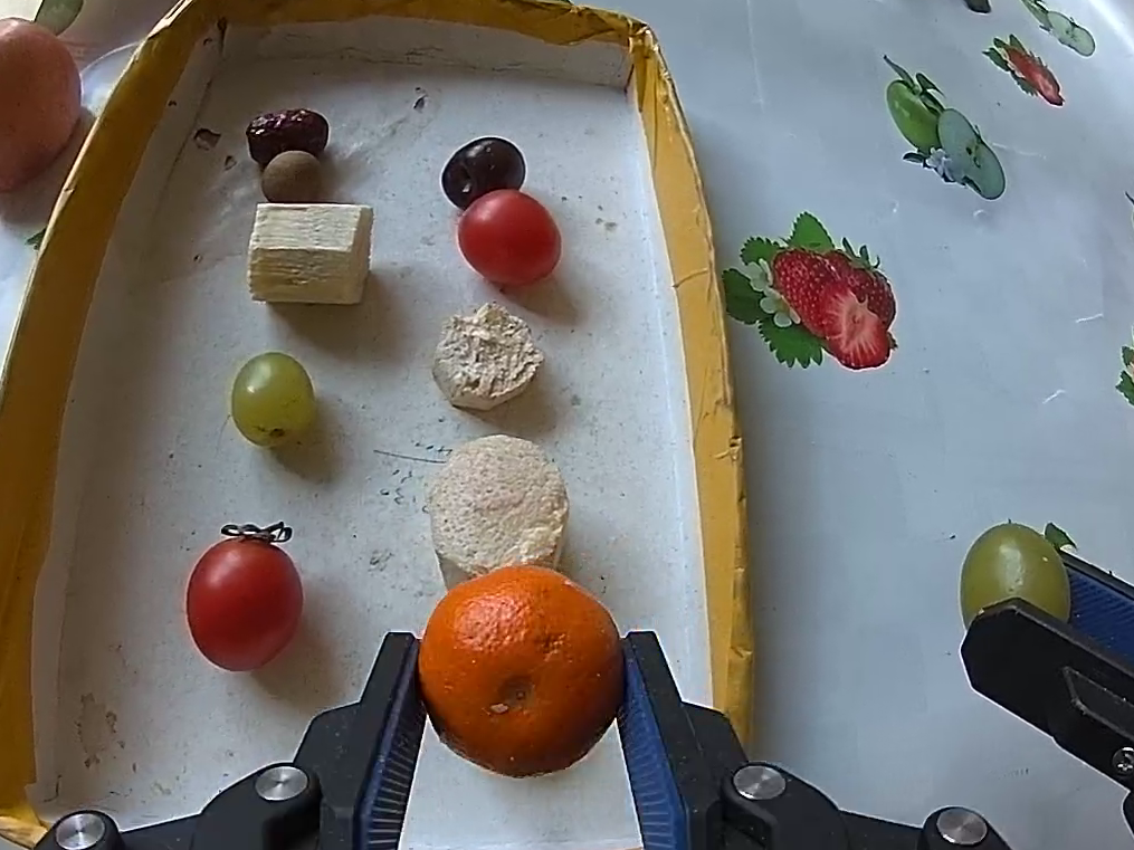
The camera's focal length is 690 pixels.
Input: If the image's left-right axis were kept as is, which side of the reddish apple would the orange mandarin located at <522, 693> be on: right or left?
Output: right
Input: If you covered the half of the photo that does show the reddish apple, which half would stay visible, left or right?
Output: right
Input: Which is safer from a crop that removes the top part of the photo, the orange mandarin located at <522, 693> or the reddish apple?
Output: the orange mandarin
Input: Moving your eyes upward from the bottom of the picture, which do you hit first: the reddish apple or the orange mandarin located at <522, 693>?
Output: the orange mandarin
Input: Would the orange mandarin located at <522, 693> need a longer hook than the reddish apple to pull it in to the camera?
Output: no
